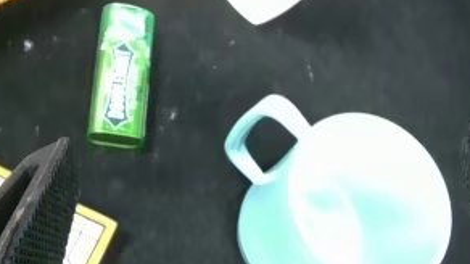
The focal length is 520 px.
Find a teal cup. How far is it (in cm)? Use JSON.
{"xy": [345, 210], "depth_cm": 28.0}
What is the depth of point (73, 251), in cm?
25.3
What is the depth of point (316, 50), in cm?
35.2
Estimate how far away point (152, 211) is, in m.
0.285
